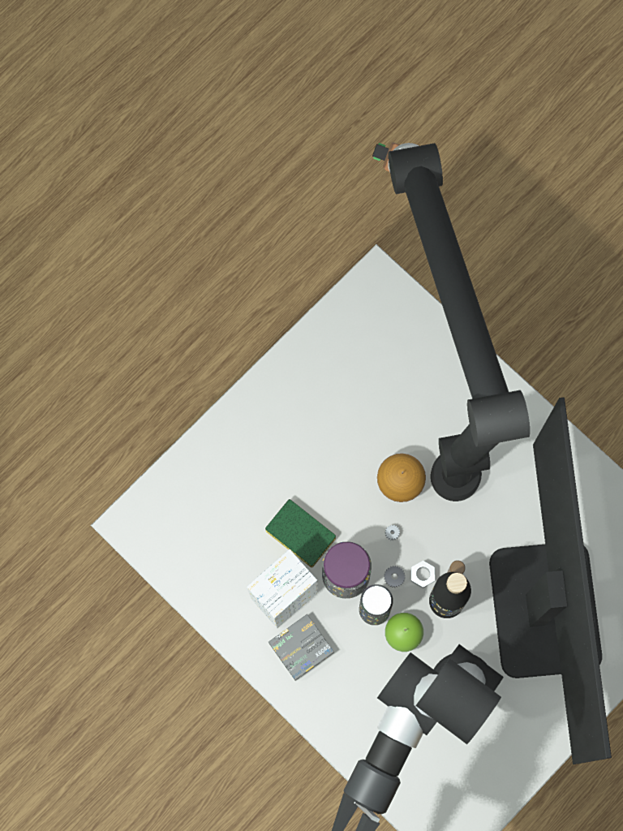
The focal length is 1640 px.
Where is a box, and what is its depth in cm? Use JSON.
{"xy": [283, 588], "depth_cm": 263.2}
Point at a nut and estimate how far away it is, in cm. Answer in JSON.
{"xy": [426, 566], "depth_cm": 277.6}
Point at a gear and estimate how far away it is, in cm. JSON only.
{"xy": [392, 536], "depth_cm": 279.4}
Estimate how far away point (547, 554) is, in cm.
266.7
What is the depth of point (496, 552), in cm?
279.1
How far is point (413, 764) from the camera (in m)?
2.720
